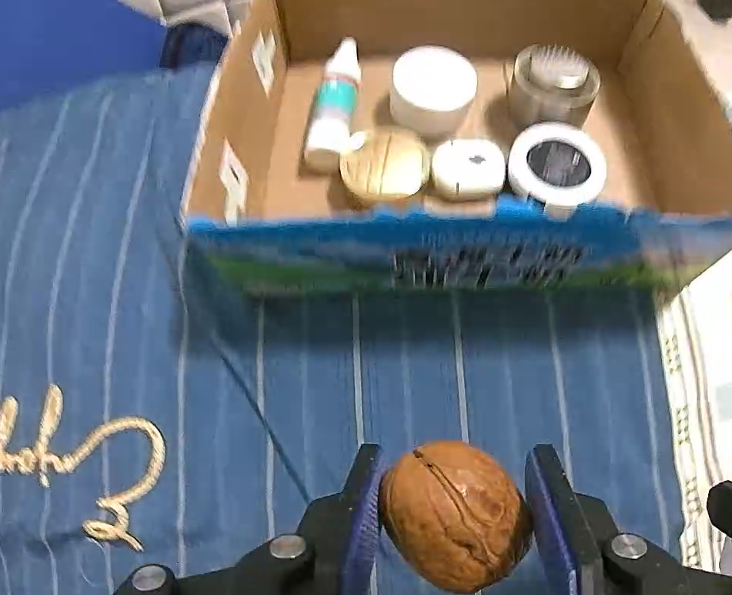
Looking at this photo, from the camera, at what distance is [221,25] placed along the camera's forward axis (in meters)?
0.81

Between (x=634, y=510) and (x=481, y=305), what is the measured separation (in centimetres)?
17.7

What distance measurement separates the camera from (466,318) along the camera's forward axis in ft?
1.01

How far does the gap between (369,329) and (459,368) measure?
0.212ft

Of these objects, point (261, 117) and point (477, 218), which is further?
point (261, 117)

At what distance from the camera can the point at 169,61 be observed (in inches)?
29.19

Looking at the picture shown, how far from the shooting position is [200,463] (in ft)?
0.95

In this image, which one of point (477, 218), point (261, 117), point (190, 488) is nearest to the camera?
point (477, 218)

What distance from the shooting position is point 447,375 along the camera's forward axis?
29.7 cm

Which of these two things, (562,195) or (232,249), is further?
(562,195)

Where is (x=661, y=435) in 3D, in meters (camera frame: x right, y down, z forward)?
(0.200, 0.094, 0.267)

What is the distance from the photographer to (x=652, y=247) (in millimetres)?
234

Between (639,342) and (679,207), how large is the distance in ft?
0.37

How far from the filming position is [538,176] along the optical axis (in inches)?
12.19

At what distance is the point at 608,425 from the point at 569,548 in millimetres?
247

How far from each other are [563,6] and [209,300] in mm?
372

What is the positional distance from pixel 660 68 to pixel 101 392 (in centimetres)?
51.0

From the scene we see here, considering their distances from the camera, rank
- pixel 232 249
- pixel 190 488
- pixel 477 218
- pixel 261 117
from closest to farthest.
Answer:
pixel 477 218, pixel 232 249, pixel 190 488, pixel 261 117

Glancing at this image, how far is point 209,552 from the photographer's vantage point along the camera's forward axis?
0.27 meters

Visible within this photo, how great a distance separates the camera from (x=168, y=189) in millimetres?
363

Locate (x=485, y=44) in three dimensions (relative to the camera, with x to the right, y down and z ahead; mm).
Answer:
(98, -233, 377)

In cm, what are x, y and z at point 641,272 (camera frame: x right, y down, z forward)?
(17.9, -1.9, 27.2)

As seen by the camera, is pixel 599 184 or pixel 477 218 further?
pixel 599 184
